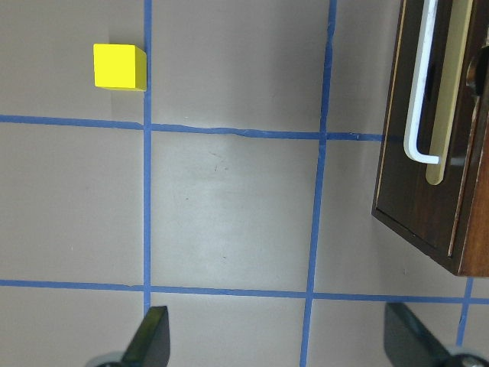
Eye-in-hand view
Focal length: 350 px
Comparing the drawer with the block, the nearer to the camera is the drawer.
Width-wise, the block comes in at 64 mm.
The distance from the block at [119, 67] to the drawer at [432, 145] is 354 mm.
